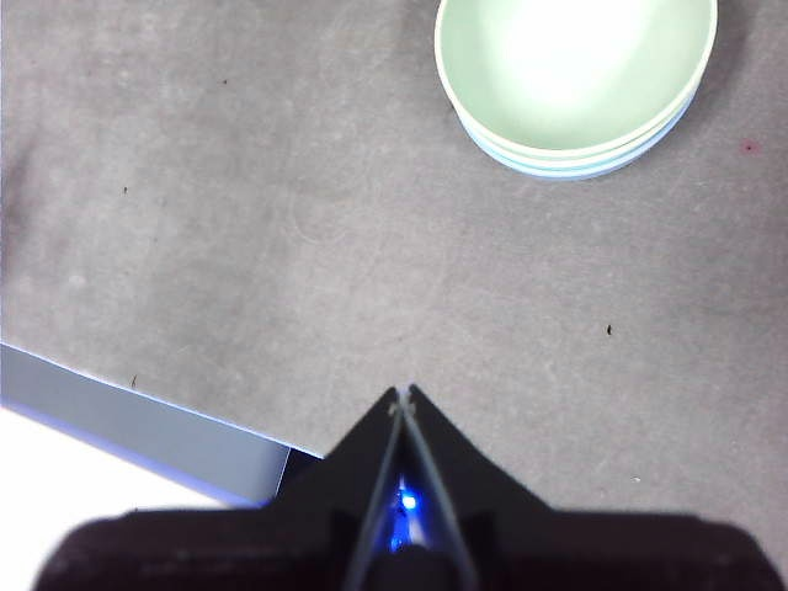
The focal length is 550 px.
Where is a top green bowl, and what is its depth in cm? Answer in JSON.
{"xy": [557, 79], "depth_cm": 36.2}
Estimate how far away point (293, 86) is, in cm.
42.7
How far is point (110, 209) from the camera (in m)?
0.464
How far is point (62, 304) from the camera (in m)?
0.465
